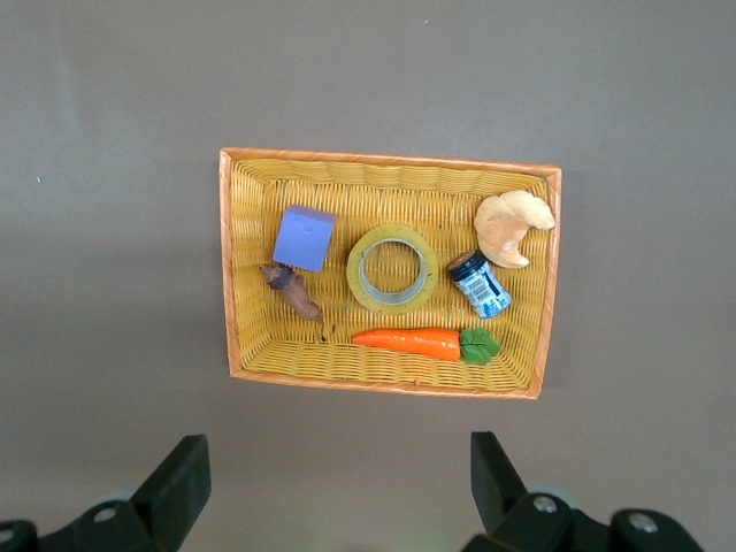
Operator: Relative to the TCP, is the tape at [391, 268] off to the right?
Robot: Yes
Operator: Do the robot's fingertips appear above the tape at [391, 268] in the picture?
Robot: No
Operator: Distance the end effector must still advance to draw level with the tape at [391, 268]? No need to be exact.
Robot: Approx. 43 cm
